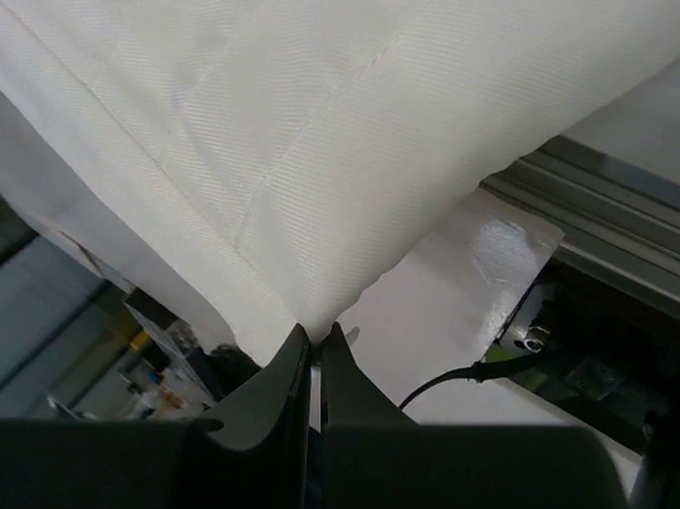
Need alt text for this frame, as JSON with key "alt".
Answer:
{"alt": "Wrist camera view of dark gripper fingers at the corner of a white ribbed fabric, with a cluttered workspace behind"}
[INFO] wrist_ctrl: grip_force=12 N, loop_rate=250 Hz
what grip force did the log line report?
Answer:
The log reports a grip force of 12 N.
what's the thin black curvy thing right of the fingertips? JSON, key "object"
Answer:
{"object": "cable"}
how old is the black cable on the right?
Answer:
Can't tell from a photo.
What's the distance to the spot at (25, 387) from the camera position? Measure in centimetres. Return JSON.
Answer:
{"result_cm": 367.6}
